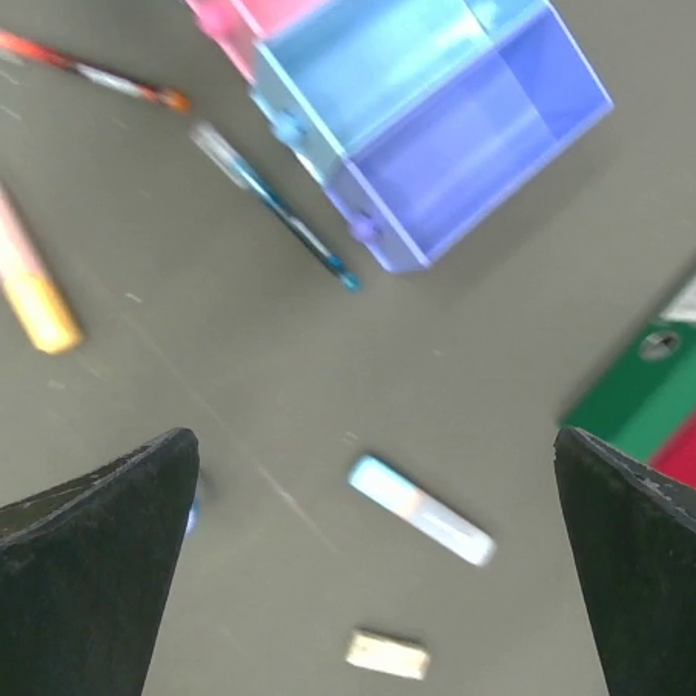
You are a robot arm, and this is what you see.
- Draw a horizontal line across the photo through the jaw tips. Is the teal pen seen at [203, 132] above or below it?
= above
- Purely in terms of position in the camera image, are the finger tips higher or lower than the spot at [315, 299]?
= lower
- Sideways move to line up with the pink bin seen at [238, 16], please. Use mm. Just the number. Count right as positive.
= -77
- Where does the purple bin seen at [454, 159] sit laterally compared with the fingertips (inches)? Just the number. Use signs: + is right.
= +2.0
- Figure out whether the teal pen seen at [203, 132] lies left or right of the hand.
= left
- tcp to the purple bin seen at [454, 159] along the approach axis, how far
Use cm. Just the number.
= 30.2
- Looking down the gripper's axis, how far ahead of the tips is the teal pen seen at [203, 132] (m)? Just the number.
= 0.282
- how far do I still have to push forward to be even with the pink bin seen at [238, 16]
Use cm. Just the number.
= 27.0
